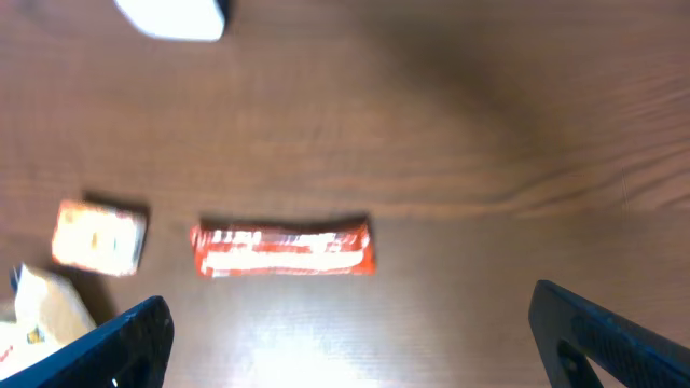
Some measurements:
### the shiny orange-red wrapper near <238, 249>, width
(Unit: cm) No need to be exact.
Around 5 centimetres

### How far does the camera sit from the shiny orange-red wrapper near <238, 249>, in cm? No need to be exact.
Around 34 centimetres

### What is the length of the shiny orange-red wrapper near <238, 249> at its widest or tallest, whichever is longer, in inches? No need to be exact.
Around 7 inches

